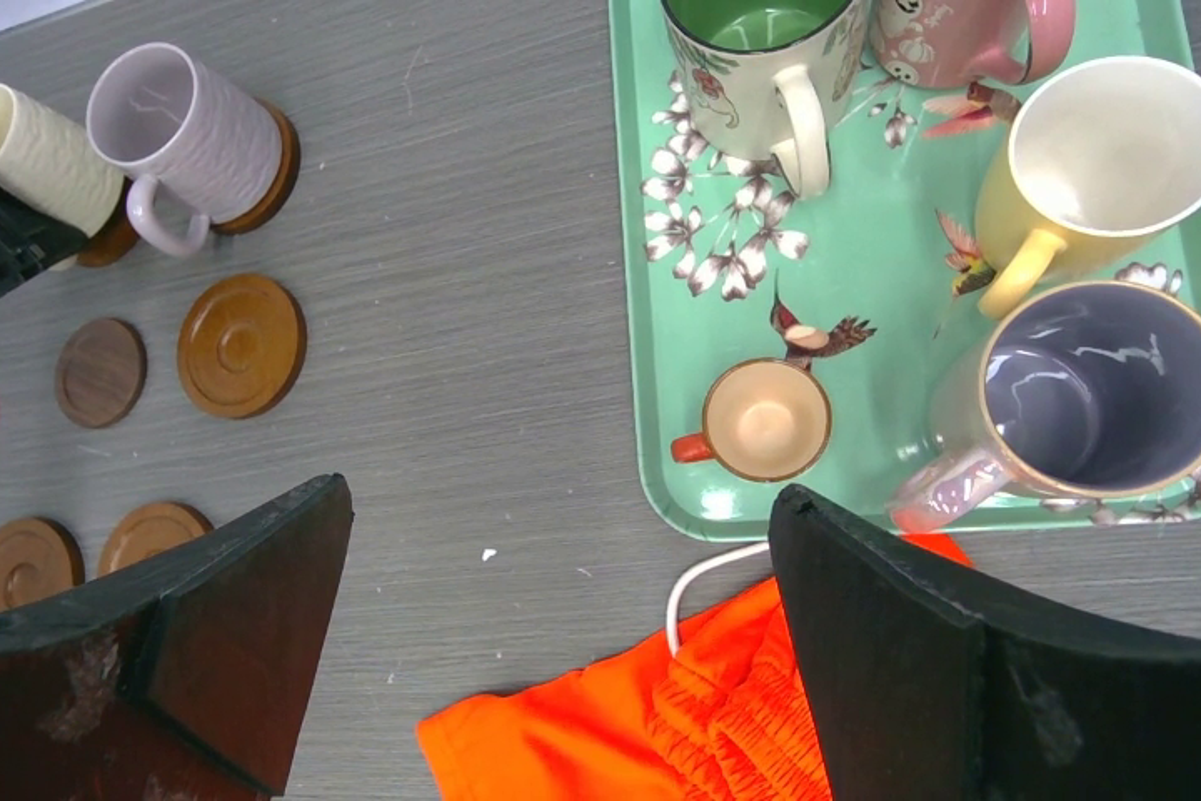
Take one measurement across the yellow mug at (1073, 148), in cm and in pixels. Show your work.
Physical size: about 8.2 cm
Edge pixels: (1041, 85), (1126, 253)
Size in the image = sqrt((1126 - 1041)^2 + (253 - 85)^2) = 188 px
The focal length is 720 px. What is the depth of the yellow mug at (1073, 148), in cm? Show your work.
Depth = focal length * physical size / size in the image = 720 * 8.2 / 188 = 31.4 cm
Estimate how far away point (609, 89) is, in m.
0.49
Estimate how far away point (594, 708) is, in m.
0.42
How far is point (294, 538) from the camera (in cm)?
11.9
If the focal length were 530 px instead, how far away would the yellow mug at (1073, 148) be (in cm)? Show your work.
Depth = focal length * physical size / size in the image = 530 * 8.2 / 188 = 23.1 cm
